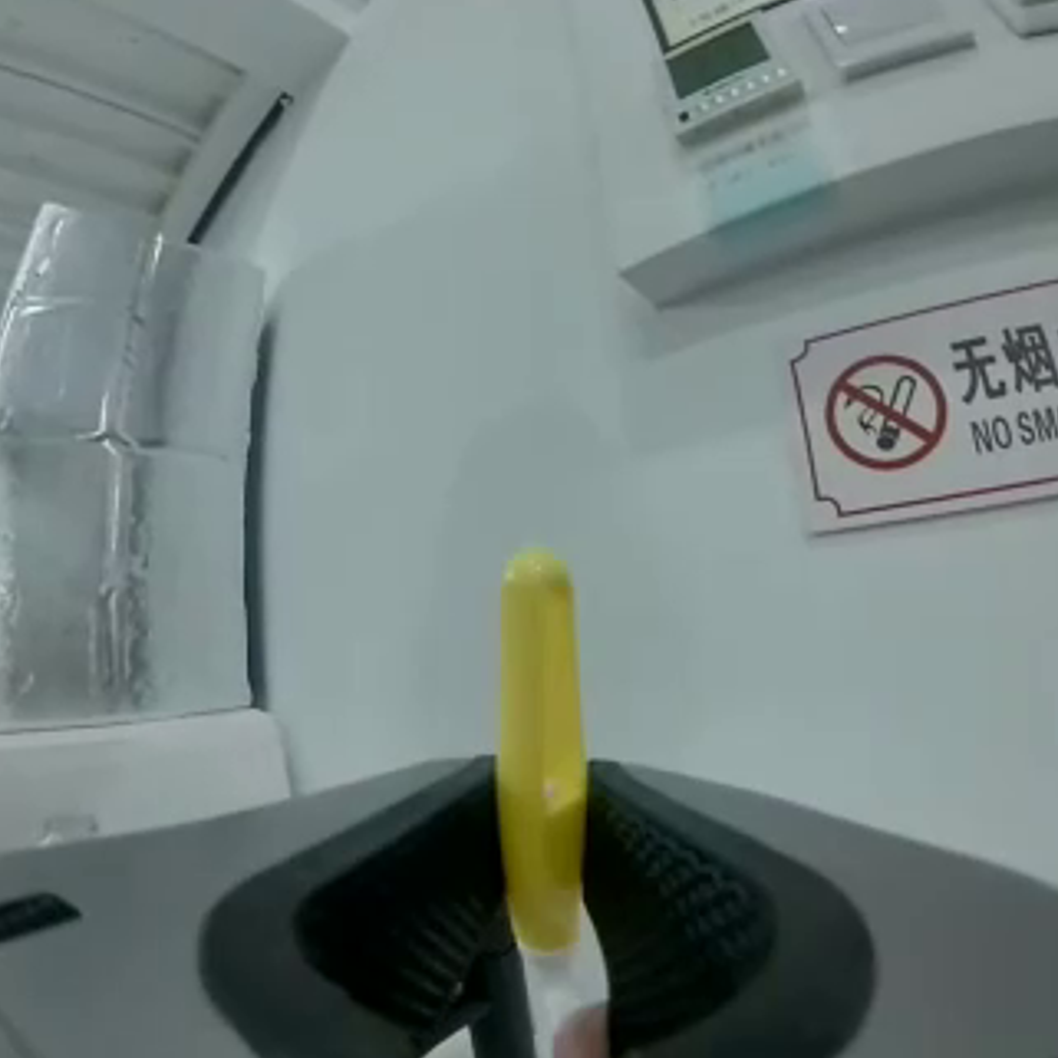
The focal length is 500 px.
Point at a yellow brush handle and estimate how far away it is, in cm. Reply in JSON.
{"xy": [542, 782], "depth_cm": 9.2}
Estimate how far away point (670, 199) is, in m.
0.278
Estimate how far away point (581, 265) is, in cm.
36.9
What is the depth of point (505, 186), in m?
0.432
